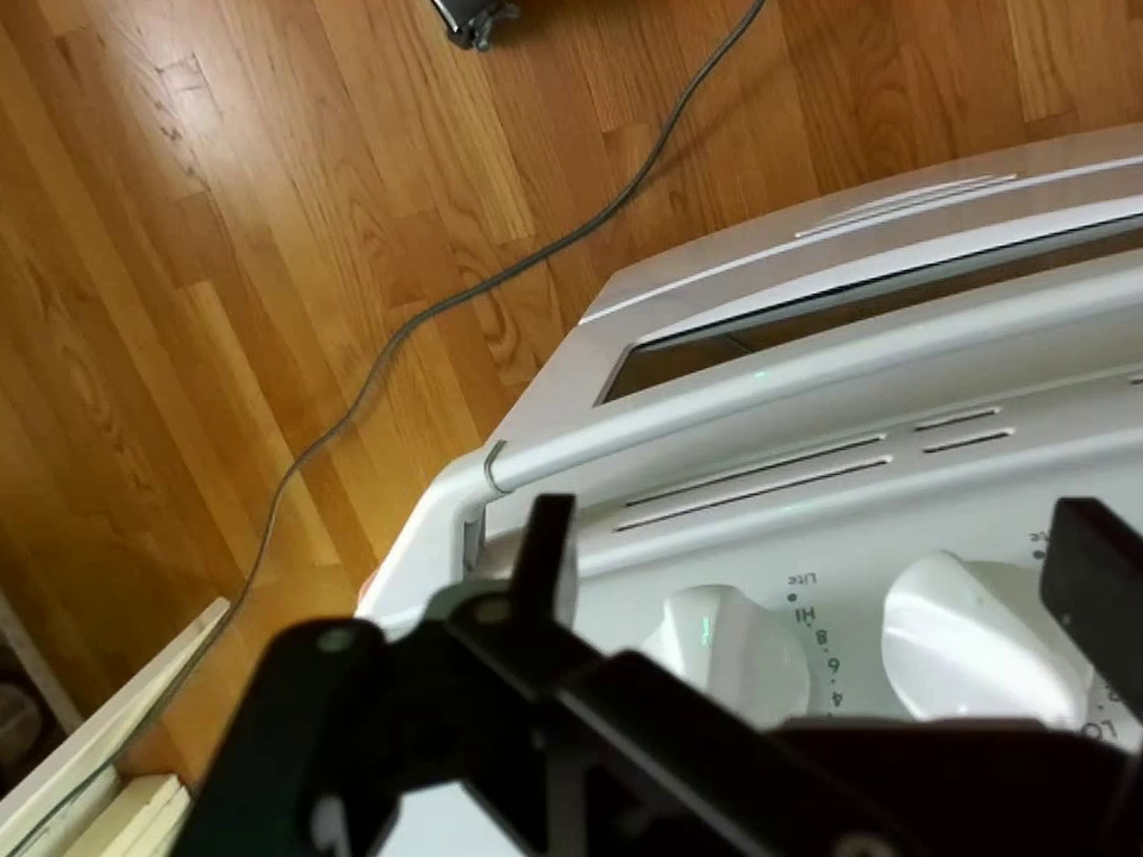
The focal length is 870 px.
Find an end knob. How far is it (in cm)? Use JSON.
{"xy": [737, 648], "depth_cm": 23.2}
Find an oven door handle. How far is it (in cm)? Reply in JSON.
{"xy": [945, 346], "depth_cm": 29.2}
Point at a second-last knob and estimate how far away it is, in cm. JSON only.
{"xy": [981, 644], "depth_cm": 21.0}
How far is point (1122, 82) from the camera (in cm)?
95.2
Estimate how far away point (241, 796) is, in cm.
8.3
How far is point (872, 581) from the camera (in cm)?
25.8
